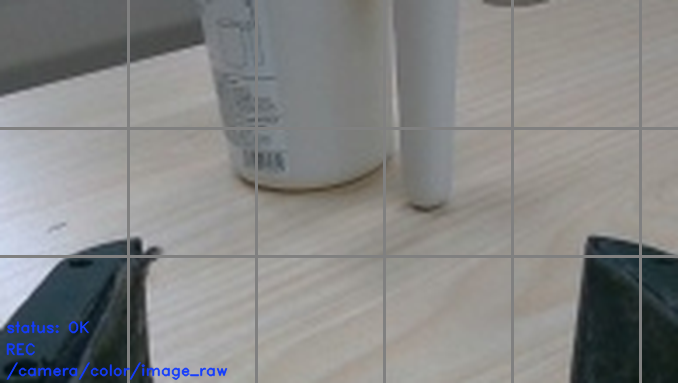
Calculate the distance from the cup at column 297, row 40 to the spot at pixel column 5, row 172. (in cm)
16.9 cm
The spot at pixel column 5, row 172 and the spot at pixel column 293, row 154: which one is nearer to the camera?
the spot at pixel column 293, row 154
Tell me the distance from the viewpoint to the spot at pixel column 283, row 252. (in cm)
26.0 cm
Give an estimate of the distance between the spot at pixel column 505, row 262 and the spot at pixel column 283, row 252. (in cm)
7.4 cm
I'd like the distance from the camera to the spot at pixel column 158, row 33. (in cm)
171.8 cm
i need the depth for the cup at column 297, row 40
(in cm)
26.7 cm
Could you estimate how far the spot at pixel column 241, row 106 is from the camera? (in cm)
28.6 cm
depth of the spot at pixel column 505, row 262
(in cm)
24.3 cm
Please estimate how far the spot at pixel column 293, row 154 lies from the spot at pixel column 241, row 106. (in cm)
2.7 cm
